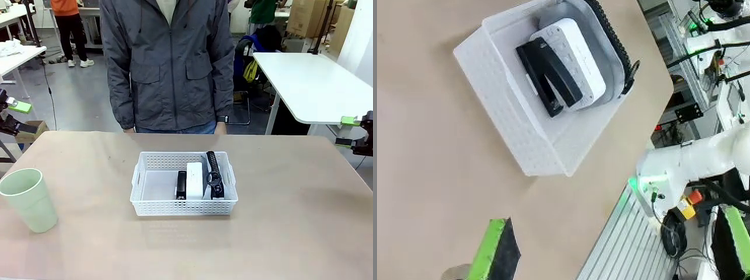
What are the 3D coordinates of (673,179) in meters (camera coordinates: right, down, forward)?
(0.310, 0.113, 1.002)

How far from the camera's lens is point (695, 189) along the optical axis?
3.816ft

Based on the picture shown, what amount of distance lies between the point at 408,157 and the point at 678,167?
790 mm

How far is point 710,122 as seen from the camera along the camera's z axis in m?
2.159

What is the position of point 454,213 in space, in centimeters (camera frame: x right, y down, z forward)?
(-12.2, 8.2, 39.1)

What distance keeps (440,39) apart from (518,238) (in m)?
0.269

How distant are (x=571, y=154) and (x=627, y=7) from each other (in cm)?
61.7

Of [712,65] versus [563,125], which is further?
[712,65]

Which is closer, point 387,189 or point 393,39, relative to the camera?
point 387,189

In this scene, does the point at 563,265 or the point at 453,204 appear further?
the point at 563,265

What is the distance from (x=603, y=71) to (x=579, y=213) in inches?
9.02

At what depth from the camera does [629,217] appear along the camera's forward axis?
969 millimetres

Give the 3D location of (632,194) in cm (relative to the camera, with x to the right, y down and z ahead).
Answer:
(19.5, 15.5, 101.8)

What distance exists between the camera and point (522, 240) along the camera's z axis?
18.10 inches

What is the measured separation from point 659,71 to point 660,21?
1.056 meters

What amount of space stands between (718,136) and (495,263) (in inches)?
36.65

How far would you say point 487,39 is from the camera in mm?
393

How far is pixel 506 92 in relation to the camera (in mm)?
418

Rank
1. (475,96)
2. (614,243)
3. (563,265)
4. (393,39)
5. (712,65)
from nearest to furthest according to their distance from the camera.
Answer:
(393,39)
(475,96)
(563,265)
(614,243)
(712,65)

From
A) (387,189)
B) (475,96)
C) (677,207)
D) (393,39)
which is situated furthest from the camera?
(677,207)

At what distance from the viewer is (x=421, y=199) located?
364mm

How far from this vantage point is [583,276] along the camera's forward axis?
2.509 feet

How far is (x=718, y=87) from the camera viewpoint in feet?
7.386
